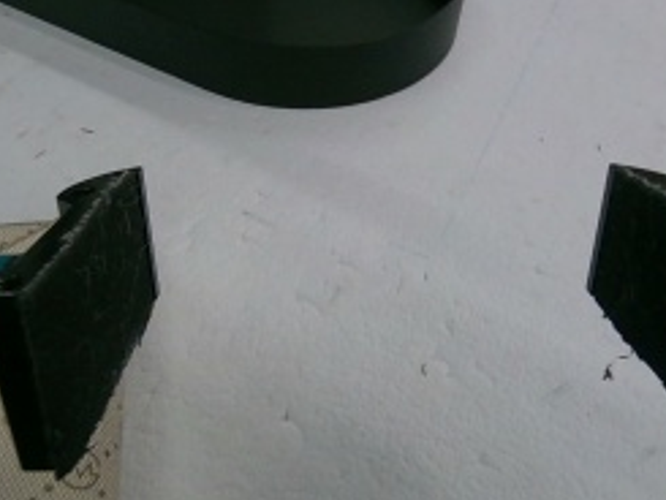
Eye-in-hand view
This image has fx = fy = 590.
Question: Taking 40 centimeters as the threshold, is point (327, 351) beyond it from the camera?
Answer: no

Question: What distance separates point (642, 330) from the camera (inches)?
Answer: roughly 3.8 inches

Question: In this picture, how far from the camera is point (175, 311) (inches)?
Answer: roughly 7.1 inches

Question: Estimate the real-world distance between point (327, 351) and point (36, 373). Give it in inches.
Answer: roughly 4.4 inches

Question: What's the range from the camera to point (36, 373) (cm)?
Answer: roughly 7.1 centimeters

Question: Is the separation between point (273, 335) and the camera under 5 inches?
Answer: no

